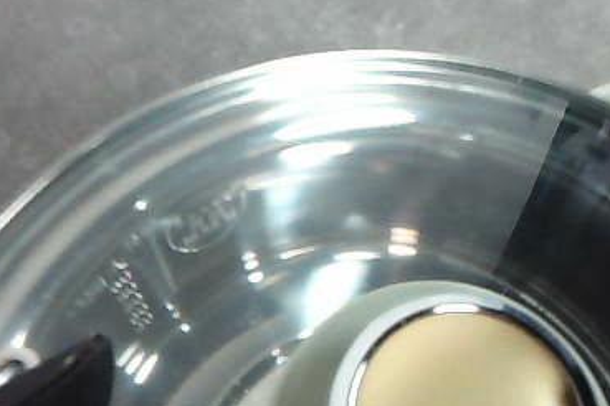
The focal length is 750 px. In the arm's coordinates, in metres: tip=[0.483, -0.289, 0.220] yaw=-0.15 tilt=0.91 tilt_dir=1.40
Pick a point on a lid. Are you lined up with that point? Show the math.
Lid: pixel (290, 187)
Where the gripper would land if lowered vertically: (365, 355)
Offset right in the picture ≈ -0.022 m
Offset up in the picture ≈ 0.080 m
Picture right, in the arm's axes = (cos(yaw), sin(yaw)) = (cos(-0.15), sin(-0.15)) = (0.989, -0.149)
Picture up, in the arm's axes = (-sin(yaw), cos(yaw)) = (0.149, 0.989)
Move = offset right · picture right + offset up · picture up = -0.022 · (0.989, -0.149) + 0.080 · (0.149, 0.989) = (-0.010, 0.082) m
Goal = tip + move = (0.483, -0.289) + (-0.010, 0.082) = (0.473, -0.207) m
Length of the move = √((-0.010)² + 0.082²) = 0.083 m
Lined up (within 0.02 m)? 0.083 ≥ 0.02, so no
